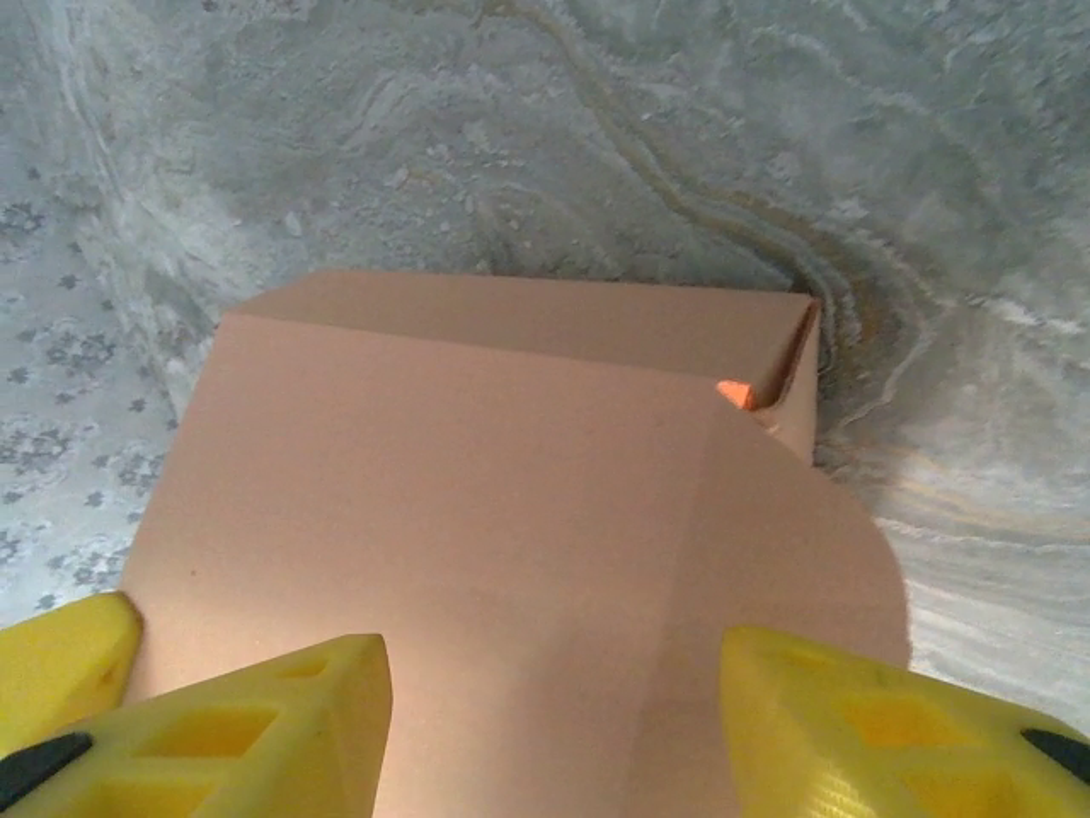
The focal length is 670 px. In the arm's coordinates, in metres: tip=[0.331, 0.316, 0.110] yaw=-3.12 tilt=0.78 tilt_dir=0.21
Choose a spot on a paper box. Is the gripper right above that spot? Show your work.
Paper box: at (504, 476)
Spot straight below the gripper: (694, 534)
Offset right in the picture: about -0.038 m
Offset up in the picture: about -0.002 m
Picture right, in the arm's axes = (cos(yaw), sin(yaw)) = (cos(-3.12), sin(-3.12)) = (-1.000, -0.022)
Picture up, in the arm's axes = (-sin(yaw), cos(yaw)) = (0.022, -1.000)
Move = offset right * picture right + offset up * picture up = -0.038 * (-1.000, -0.022) + (-0.002) * (0.022, -1.000) = (0.038, 0.003) m
Goal = tip + move = (0.331, 0.316) + (0.038, 0.003) = (0.369, 0.319) m
Distance to move = sqrt(0.038^2 + 0.003^2) = 0.038 m
Lined up (within 0.02 m)? 0.038 >= 0.02, so no
